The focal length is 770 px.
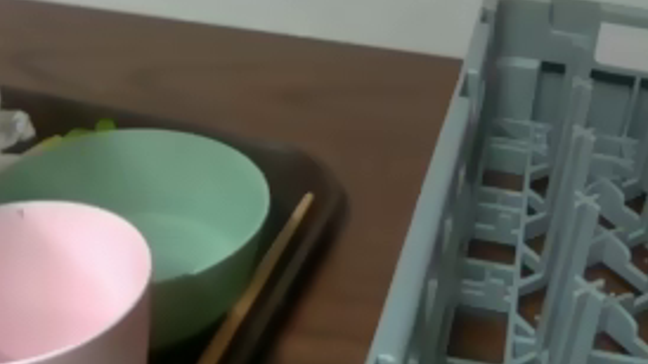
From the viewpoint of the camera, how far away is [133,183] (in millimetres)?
380

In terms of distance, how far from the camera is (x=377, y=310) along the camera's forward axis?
353mm

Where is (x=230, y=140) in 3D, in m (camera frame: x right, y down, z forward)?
(-0.052, -0.024, 0.461)

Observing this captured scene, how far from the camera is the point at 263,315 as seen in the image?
1.098 feet

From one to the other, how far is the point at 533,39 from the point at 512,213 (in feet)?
0.362

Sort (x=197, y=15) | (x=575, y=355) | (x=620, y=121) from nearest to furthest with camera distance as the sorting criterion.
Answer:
1. (x=575, y=355)
2. (x=620, y=121)
3. (x=197, y=15)

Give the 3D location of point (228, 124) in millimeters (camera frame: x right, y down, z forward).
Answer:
(-57, -36, 495)

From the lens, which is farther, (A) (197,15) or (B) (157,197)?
(A) (197,15)

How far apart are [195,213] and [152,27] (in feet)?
0.938

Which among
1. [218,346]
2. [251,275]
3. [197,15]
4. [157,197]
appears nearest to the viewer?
[218,346]

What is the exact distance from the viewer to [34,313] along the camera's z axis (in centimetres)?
27.3

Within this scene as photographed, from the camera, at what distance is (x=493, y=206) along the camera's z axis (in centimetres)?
40.1

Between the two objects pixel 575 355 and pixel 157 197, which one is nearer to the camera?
pixel 575 355

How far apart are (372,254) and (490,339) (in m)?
0.084

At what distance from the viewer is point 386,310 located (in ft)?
0.668

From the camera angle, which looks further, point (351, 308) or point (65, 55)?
point (65, 55)

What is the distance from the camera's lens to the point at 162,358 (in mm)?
324

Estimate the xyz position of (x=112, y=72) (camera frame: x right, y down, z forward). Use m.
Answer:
(-0.140, -0.075, 0.547)

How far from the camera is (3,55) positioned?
0.559 meters

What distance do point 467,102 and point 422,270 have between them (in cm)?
11.5

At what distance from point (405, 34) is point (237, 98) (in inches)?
6.33

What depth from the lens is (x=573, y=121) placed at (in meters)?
0.421

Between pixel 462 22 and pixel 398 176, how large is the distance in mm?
201
